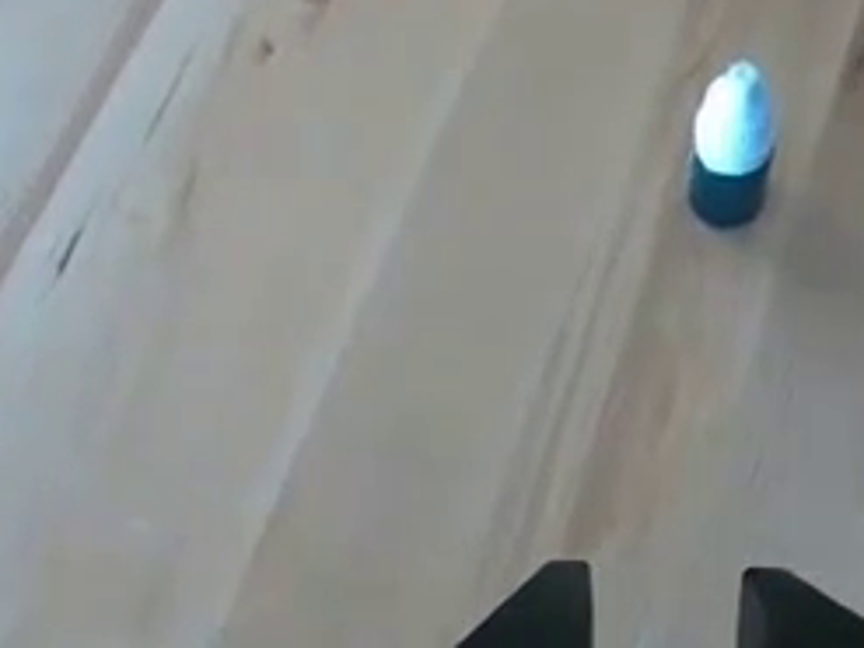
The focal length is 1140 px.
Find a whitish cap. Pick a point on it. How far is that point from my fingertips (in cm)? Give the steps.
Where the fingertips would meet: pixel (687, 628), depth ≈ 11.0 cm
Whitish cap: pixel (732, 131), depth ≈ 24.3 cm
Forward = object depth - fingertip depth = 24.3 - 11.0 = 13.3 cm
Right of the fingertips ≈ 2.2 cm
Down from the fingertips ≈ -8.3 cm
Distance = √(forward² + right² + down²) = √(13.3² + 2.2² + (-8.3)²) = 15.8 cm
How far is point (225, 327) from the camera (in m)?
0.274
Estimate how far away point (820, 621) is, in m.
0.091
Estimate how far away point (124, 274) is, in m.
0.279
